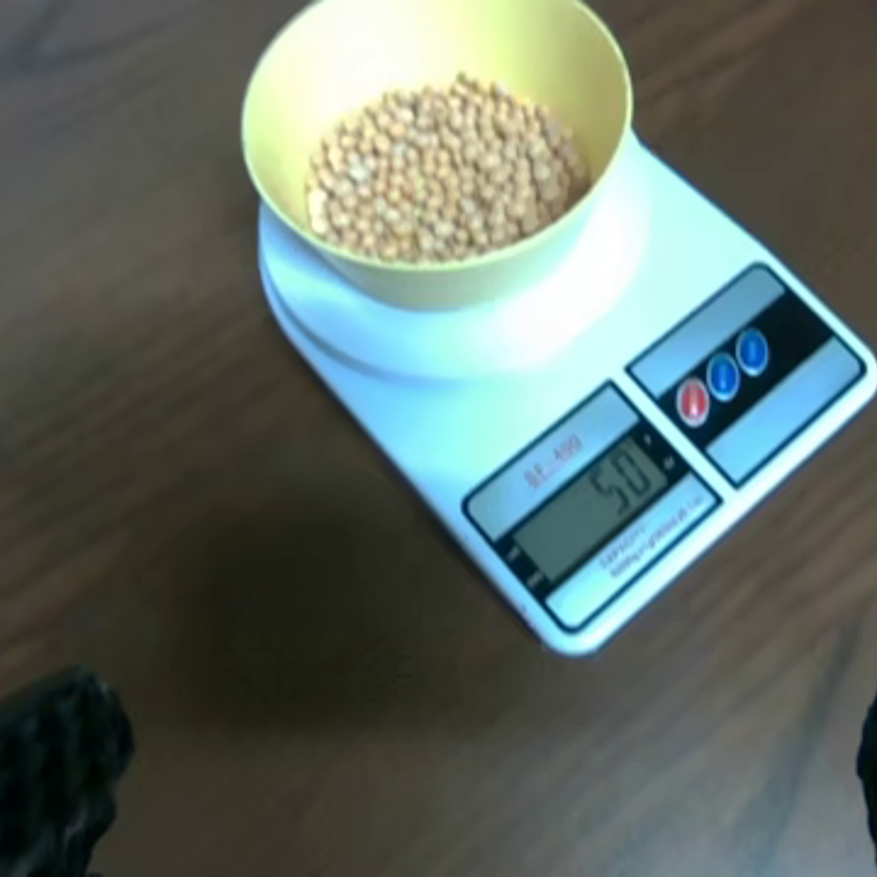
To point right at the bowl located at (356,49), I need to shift 4.9 cm left and 7.3 cm up.
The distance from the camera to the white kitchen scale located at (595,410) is 26.5 cm.
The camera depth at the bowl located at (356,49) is 27.1 cm.
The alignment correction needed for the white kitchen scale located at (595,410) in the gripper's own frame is 3.2 cm right and 3.6 cm down.
